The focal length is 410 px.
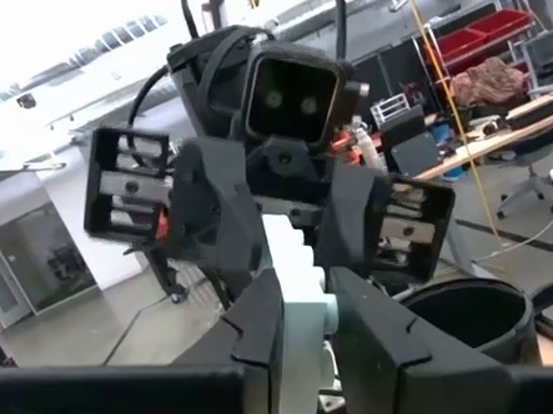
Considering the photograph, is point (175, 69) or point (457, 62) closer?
point (175, 69)

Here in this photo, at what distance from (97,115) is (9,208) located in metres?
1.563

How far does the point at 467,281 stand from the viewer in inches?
21.79

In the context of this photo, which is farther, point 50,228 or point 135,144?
point 50,228

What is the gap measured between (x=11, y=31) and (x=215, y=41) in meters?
3.962

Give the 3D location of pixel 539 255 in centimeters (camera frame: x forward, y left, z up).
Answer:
(239.4, -155.1, -28.5)

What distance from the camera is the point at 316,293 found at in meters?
0.092

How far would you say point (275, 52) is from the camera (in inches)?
7.94

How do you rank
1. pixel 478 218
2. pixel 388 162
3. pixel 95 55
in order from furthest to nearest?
pixel 95 55 → pixel 478 218 → pixel 388 162

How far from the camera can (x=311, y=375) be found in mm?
92

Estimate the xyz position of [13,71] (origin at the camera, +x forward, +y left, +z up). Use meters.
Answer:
(3.544, 2.378, 1.221)

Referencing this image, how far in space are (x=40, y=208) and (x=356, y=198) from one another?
533.6 cm

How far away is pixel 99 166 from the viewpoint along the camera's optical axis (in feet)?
0.611

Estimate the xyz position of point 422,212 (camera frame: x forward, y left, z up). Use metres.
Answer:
(0.218, -0.078, -0.003)

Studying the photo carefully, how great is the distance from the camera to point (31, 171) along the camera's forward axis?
461.9cm

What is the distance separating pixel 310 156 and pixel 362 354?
0.516 ft

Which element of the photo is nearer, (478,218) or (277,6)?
(478,218)

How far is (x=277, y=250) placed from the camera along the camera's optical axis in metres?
0.113

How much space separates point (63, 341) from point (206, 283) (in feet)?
8.836

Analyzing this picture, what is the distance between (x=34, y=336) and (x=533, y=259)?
5.251 meters

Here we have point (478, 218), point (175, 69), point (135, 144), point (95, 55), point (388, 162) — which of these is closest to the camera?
point (135, 144)

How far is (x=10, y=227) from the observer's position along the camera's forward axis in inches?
180.58

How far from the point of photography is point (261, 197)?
207 mm
